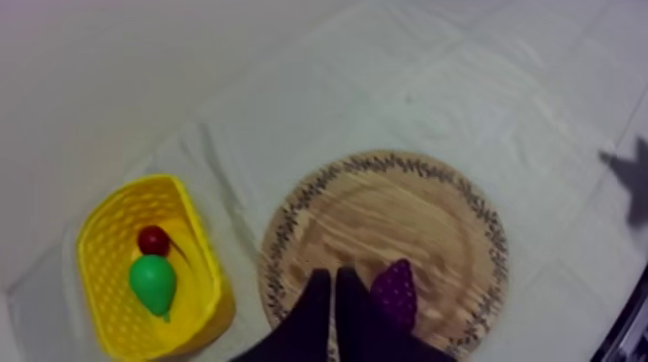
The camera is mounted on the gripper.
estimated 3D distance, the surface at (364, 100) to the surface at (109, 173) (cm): 46.6
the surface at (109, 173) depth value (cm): 59.0
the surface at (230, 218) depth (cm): 55.0
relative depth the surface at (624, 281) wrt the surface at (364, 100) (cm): -22.6
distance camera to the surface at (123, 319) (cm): 42.8
